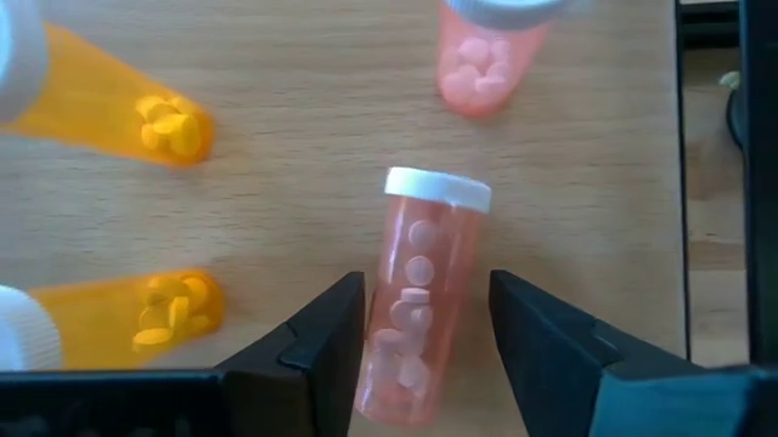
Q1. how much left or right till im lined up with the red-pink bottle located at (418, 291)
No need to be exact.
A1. 5 millimetres left

